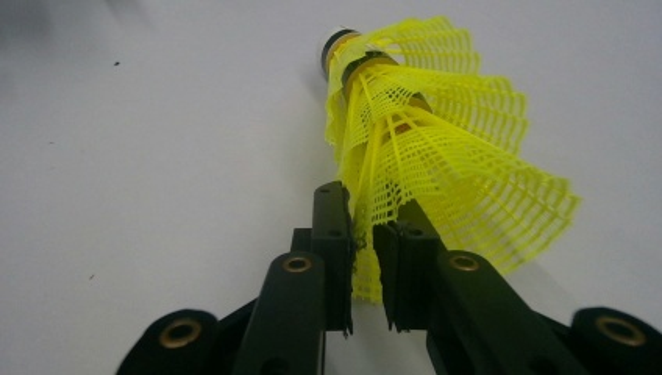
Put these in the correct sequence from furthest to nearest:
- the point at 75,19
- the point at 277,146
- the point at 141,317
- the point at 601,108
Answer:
the point at 75,19
the point at 601,108
the point at 277,146
the point at 141,317

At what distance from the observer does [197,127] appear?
0.522 ft

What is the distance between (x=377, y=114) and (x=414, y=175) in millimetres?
20

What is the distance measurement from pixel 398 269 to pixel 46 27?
25.1cm

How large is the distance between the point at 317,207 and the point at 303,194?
0.053 meters

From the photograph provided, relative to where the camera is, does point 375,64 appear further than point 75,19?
No

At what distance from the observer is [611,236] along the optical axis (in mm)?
134

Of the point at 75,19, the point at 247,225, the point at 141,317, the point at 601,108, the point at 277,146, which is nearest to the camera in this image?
the point at 141,317

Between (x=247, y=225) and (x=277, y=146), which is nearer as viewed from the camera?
(x=247, y=225)

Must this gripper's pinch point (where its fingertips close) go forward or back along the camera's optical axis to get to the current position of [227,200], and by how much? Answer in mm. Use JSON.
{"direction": "forward", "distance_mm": 25}

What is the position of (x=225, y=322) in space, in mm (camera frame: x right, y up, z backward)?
(-19, -25, -62)

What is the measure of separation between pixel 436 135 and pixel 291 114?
0.090 meters

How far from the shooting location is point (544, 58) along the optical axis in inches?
7.92

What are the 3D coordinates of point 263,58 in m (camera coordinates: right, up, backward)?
(-0.038, 0.073, -0.191)

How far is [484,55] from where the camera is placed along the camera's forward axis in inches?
7.89

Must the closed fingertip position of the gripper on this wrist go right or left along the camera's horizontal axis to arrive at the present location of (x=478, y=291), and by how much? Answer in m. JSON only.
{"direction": "right", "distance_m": 0.018}

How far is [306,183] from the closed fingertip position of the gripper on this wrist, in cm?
3.7

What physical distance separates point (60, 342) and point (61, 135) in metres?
0.095

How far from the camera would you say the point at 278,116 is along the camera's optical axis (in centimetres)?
16.5

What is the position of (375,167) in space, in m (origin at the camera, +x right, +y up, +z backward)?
(0.012, 0.005, -0.091)

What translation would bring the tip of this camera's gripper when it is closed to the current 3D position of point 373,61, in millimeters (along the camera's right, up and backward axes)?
(6, 50, -6)

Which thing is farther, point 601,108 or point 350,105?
point 601,108

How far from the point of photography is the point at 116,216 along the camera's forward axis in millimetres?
131

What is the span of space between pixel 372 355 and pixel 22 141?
173mm

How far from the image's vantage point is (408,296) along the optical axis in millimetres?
74

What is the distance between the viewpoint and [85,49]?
191 mm

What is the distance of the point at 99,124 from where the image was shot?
6.23 inches
